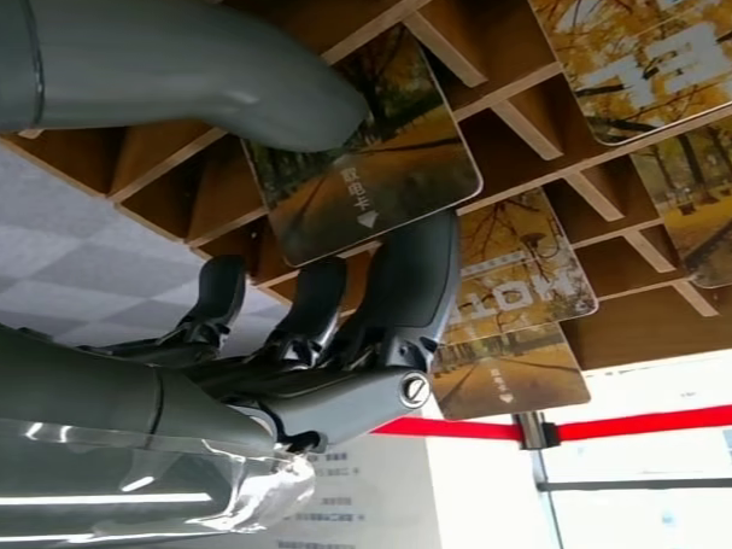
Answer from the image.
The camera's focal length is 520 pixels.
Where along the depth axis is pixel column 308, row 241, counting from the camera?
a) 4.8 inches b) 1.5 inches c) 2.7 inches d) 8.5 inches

a) 4.8 inches

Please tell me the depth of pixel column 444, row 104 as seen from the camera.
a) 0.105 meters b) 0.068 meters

a) 0.105 meters

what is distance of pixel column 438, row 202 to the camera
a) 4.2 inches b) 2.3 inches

a) 4.2 inches

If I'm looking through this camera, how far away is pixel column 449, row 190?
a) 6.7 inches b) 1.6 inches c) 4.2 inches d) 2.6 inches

c) 4.2 inches

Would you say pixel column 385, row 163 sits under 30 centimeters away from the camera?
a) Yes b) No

a) Yes

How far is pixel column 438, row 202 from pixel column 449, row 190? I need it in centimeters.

0.3 centimeters.

